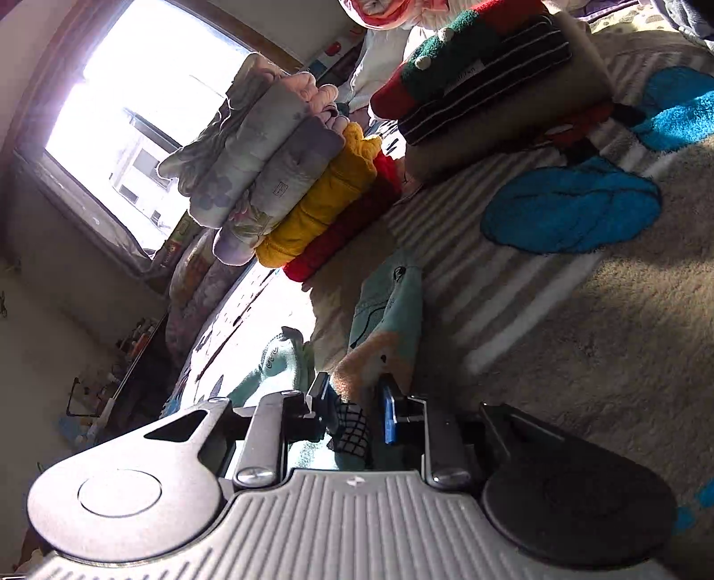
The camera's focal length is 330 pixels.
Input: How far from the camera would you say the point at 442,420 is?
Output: 7.9 cm
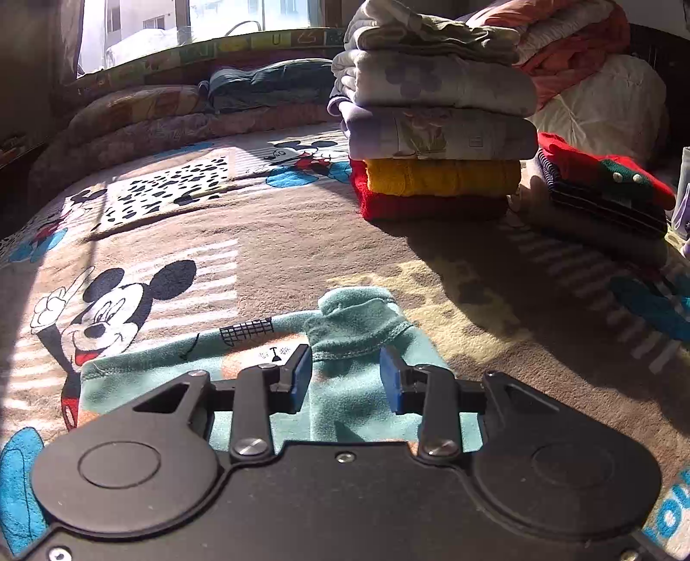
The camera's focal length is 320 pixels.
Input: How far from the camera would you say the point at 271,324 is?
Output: 22.5 cm
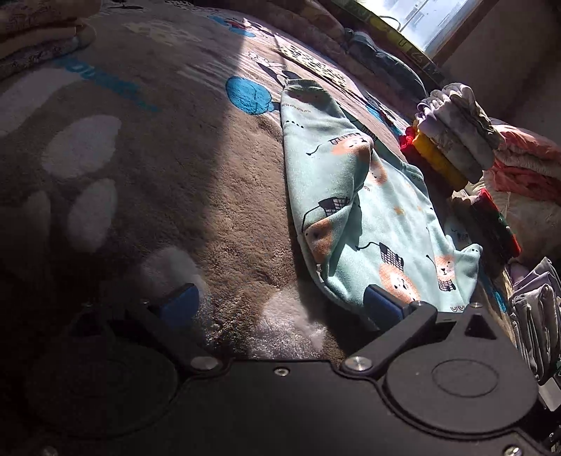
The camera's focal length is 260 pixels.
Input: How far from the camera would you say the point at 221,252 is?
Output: 17.6 cm
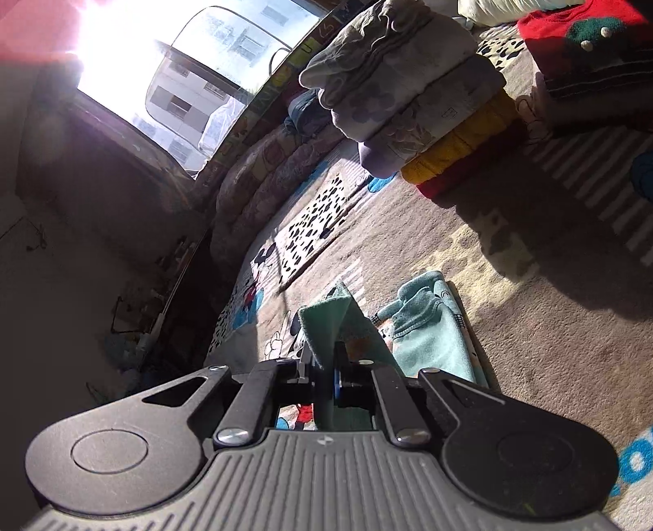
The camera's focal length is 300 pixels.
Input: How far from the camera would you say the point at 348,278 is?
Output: 50.7 cm
